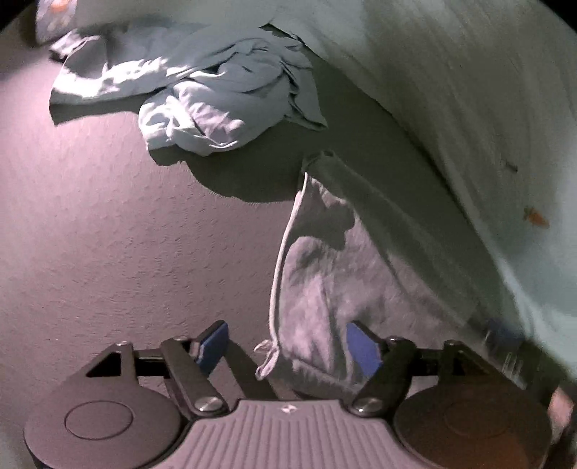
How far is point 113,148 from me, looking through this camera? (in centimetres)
Roughly 16.2 cm.
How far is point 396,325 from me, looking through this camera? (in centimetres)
Roughly 24.3 cm.
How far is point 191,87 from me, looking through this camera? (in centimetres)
Roughly 17.8 cm.
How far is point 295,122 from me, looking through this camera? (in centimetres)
Roughly 27.8 cm.
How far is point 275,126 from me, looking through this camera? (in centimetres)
Roughly 25.9 cm.
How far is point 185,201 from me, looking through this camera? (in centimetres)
Roughly 18.1 cm.
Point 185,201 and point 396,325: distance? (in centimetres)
Roughly 21.6 cm.
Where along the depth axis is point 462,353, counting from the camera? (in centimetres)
Roughly 8.0 cm.
